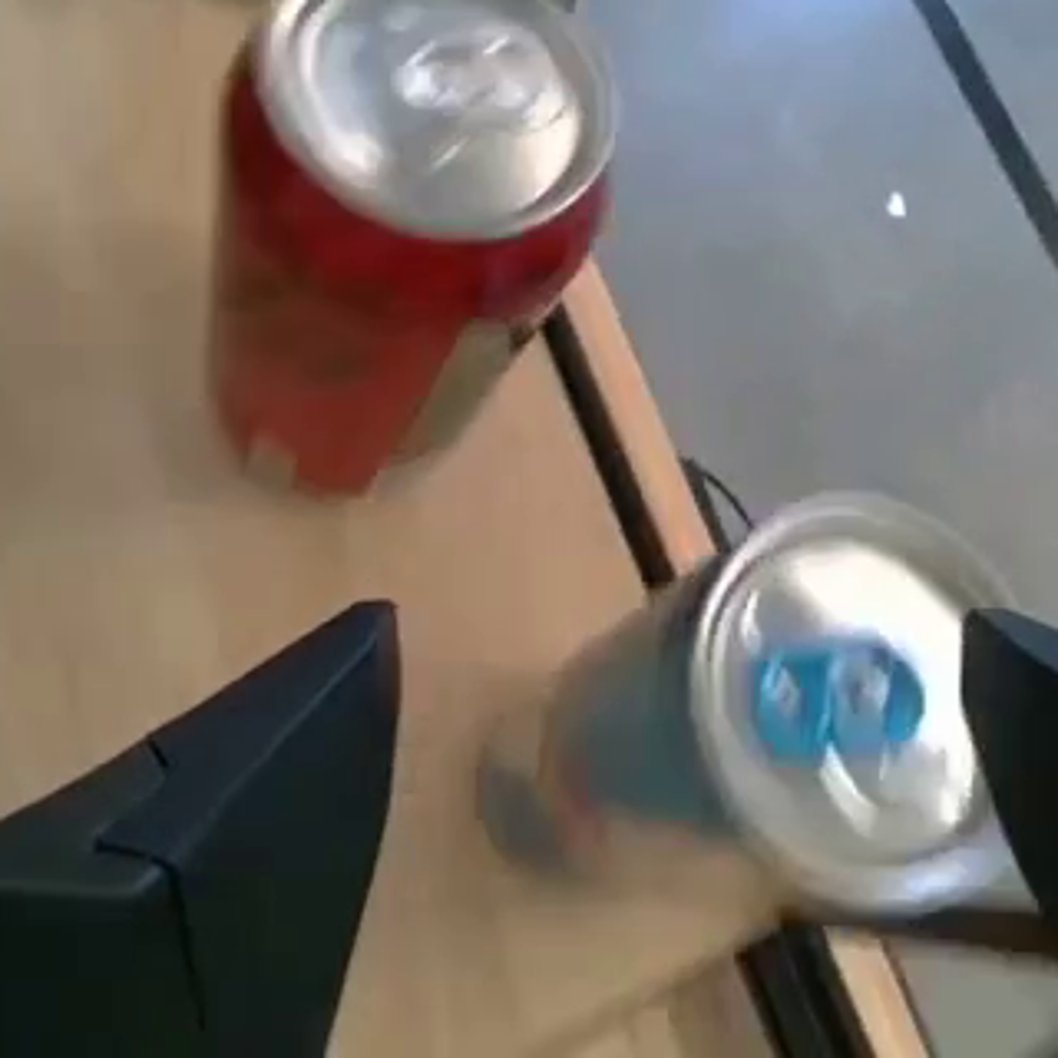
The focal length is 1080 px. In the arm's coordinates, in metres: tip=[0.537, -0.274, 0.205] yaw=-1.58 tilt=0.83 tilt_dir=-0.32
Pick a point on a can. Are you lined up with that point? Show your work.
Can: at (414, 114)
Going straight down, the gripper lands at: (432, 811)
Gap right in the image ≈ -0.032 m
Gap up in the image ≈ 0.087 m
Image right, in the arm's axes = (cos(yaw), sin(yaw)) = (cos(-1.58), sin(-1.58)) = (-0.009, -1.000)
Image up, in the arm's axes = (-sin(yaw), cos(yaw)) = (1.000, -0.009)
Move = gap right × image right + gap up × image up = -0.032 × (-0.009, -1.000) + 0.087 × (1.000, -0.009) = (0.087, 0.031) m
Target = tip + move = (0.537, -0.274) + (0.087, 0.031) = (0.624, -0.243) m
Length of the move = √(0.087² + 0.031²) = 0.092 m
Lined up (within 0.02 m)? 0.092 ≥ 0.02, so no
